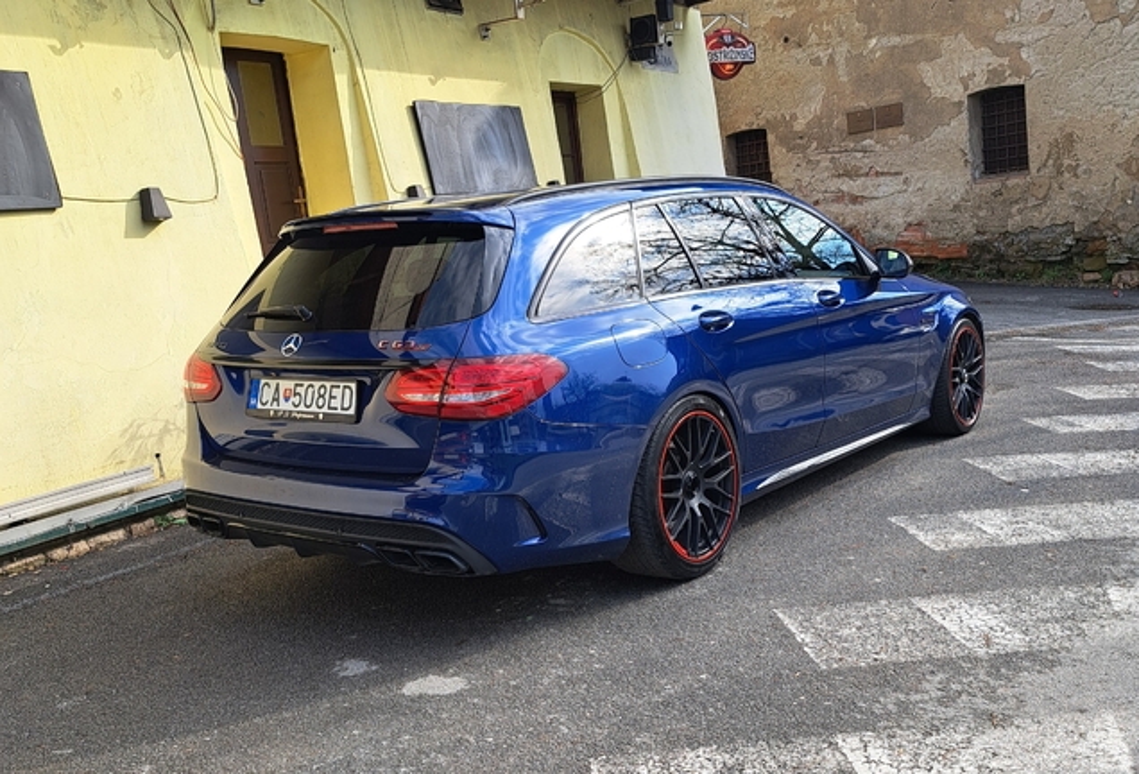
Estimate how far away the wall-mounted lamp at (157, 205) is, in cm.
730.5
